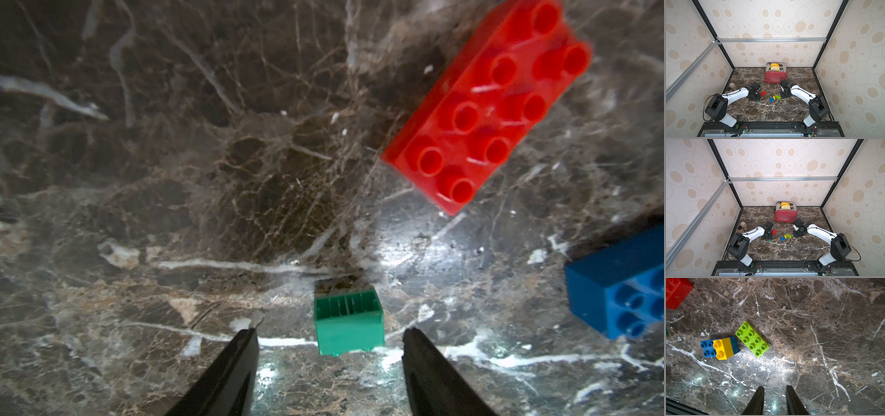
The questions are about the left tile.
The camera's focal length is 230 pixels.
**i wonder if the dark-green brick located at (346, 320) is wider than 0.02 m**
Yes.

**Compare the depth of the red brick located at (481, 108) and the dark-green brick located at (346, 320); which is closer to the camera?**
The red brick.

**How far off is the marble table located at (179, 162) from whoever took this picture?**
Approx. 9 cm.

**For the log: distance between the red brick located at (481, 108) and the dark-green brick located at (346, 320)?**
Approx. 9 cm.

